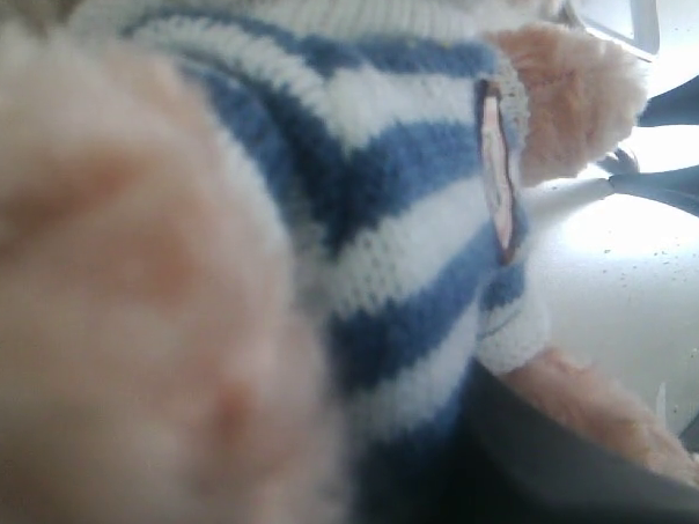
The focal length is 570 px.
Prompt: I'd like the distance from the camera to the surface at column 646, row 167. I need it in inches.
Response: About 18.2 inches.

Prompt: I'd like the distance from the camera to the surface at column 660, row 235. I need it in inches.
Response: About 18.7 inches.

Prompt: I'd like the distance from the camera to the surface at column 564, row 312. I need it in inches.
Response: About 13.7 inches.

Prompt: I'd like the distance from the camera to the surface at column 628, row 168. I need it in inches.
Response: About 17.1 inches.

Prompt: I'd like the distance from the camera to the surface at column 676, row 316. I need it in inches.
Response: About 19.1 inches.

